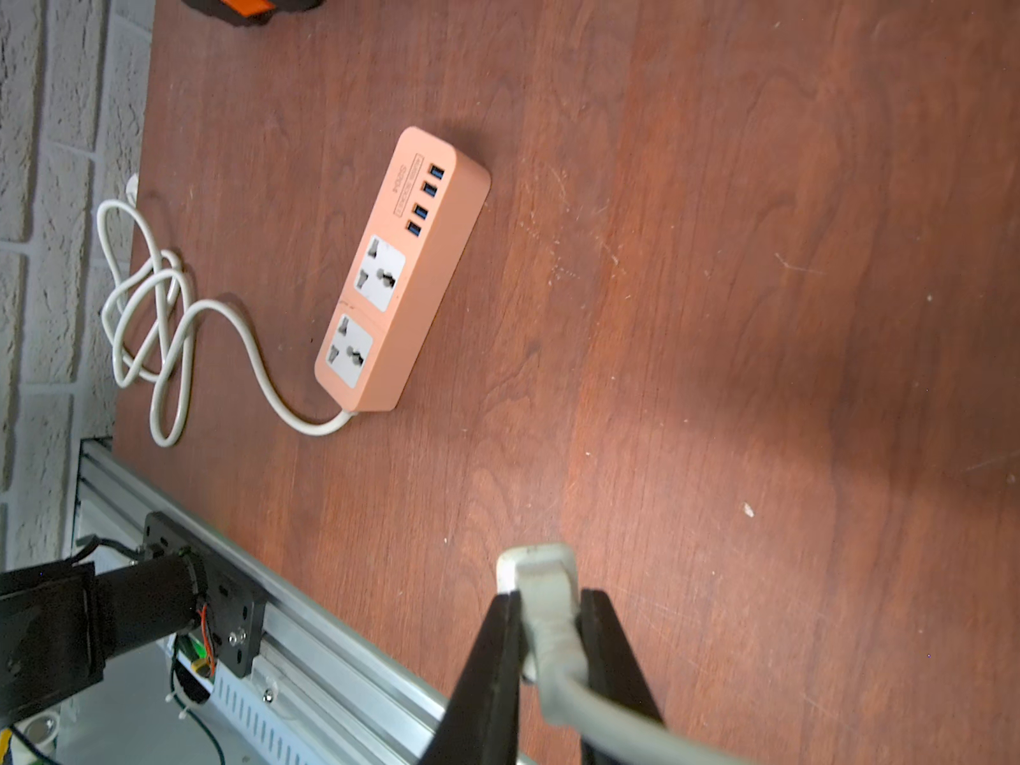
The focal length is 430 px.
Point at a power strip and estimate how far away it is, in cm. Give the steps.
Position in the image: (435, 187)
Edge pixels: (345, 410), (451, 146)
Size in pixels = √((451 − 345)² + (410 − 146)²) = 284 px
Real size ≈ 15.6 cm
Distance = focal length × real size ÷ size in pixels = 430 × 15.6 ÷ 284 = 23.6 cm
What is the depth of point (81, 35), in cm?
48.3
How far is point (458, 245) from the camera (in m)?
0.26
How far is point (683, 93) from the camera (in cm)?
20.1
